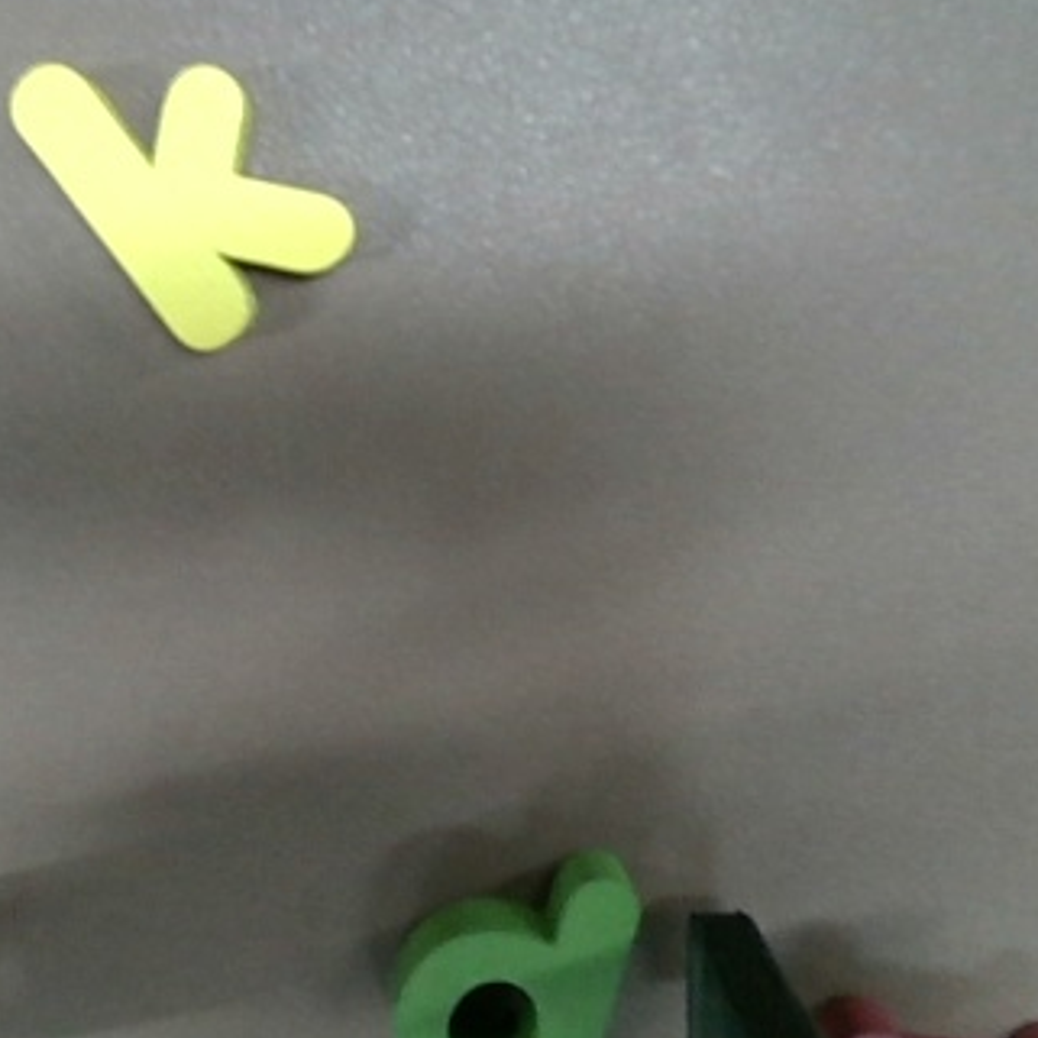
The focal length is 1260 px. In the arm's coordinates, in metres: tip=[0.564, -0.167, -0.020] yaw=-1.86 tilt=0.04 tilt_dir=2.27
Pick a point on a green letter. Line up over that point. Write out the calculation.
Green letter: pixel (519, 1000)
Going straight down, the gripper lands at: (322, 939)
Offset right in the image ≈ 0.024 m
Offset up in the image ≈ 0.000 m
Image right, in the arm's axes = (cos(yaw), sin(yaw)) = (cos(-1.86), sin(-1.86)) = (-0.285, -0.958)
Image up, in the arm's axes = (-sin(yaw), cos(yaw)) = (0.958, -0.285)
Move = offset right * image right + offset up * image up = 0.024 * (-0.285, -0.958) + 0.000 * (0.958, -0.285) = (-0.007, -0.023) m
Goal = tip + move = (0.564, -0.167) + (-0.007, -0.023) = (0.557, -0.190) m
Distance to move = sqrt((-0.007)^2 + (-0.023)^2) = 0.024 m
Lined up already (within 0.02 m)? 0.024 >= 0.02, so no
